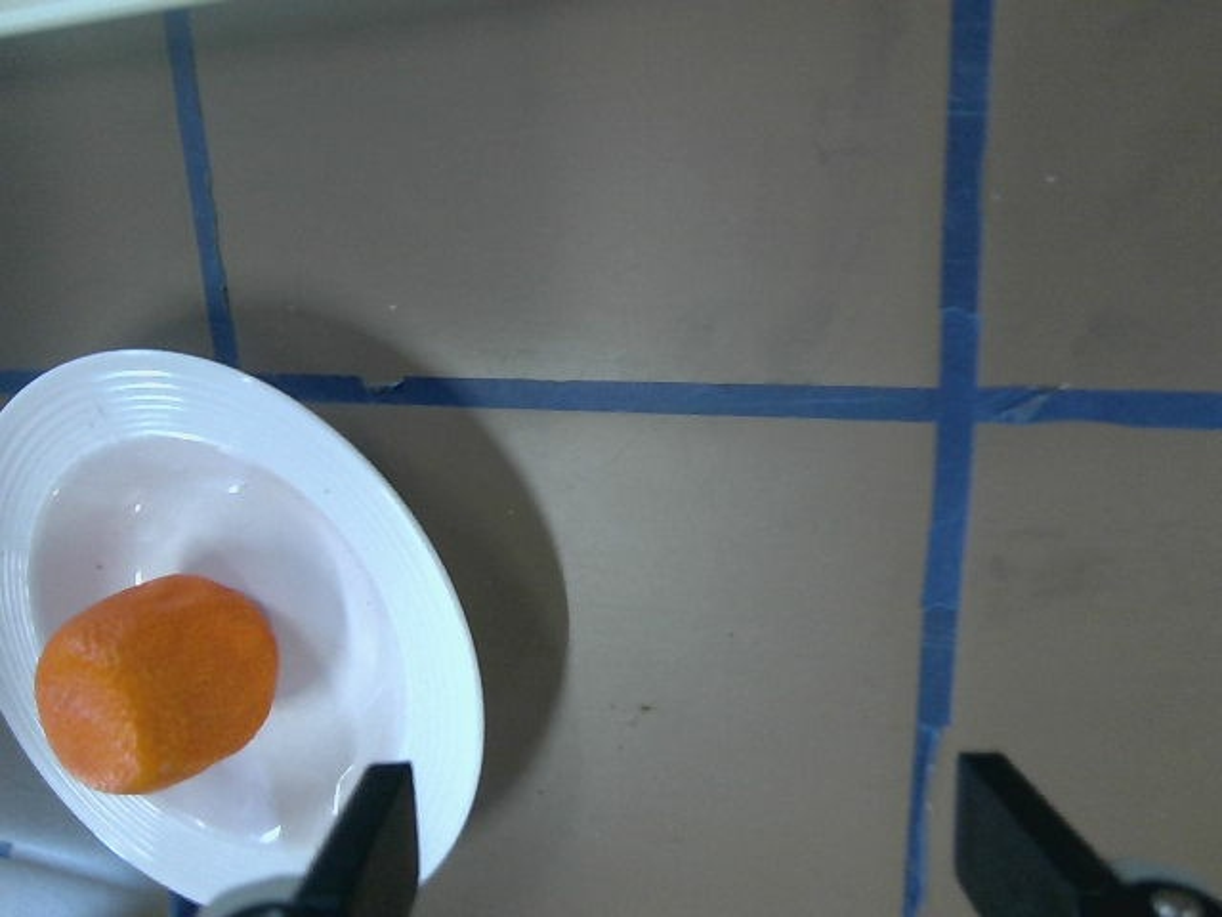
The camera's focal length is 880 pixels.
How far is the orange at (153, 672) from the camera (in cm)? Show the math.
Physical span ≈ 6.6 cm
Edges: (114, 594), (201, 768)
Span in pixels = √((201 - 114)² + (768 - 594)²) = 195 px
Distance = focal length × physical span / span in pixels = 880 × 6.6 / 195 = 29.8 cm
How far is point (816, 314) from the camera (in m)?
0.252
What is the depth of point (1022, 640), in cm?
25.9
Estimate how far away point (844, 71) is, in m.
0.233
